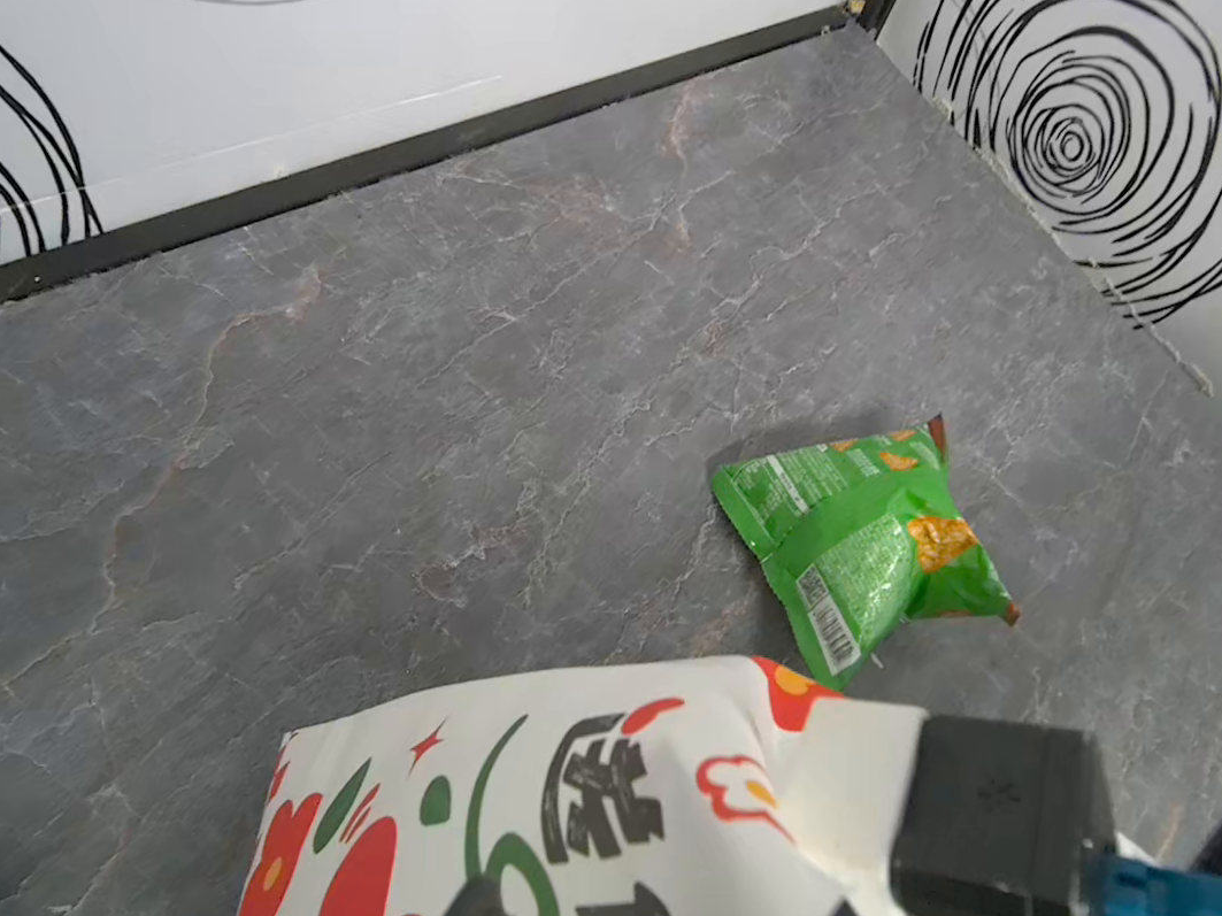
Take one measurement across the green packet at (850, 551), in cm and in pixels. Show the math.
True span ≈ 10.0 cm
Edges: (769, 584), (956, 509)
Span in pixels = sqrt((956 - 769)^2 + (584 - 509)^2) = 201 px
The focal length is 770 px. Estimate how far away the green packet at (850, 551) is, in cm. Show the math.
Distance from the camera = focal length * true span / span in pixels = 770 * 10.0 / 201 = 38.3 cm
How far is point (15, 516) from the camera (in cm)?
34.8
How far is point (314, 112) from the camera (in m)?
0.46
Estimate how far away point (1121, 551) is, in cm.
48.4
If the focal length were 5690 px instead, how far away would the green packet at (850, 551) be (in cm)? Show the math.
Distance from the camera = focal length * true span / span in pixels = 5690 * 10.0 / 201 = 283.1 cm
